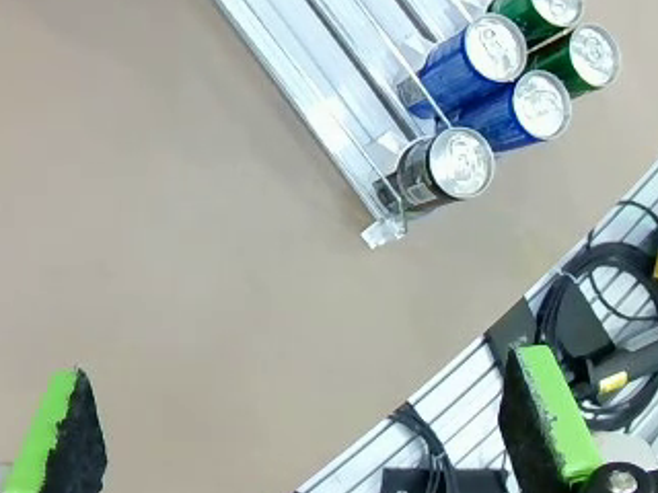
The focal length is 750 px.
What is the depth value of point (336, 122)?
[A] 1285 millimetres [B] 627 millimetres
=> B
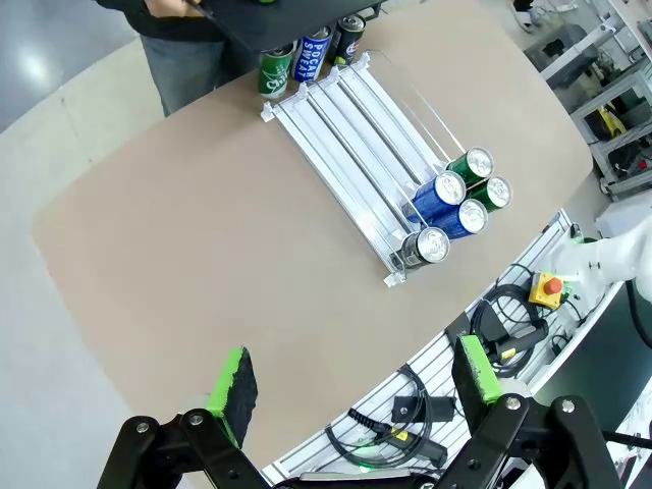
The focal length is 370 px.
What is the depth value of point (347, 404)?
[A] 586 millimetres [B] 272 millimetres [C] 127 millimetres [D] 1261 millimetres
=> A
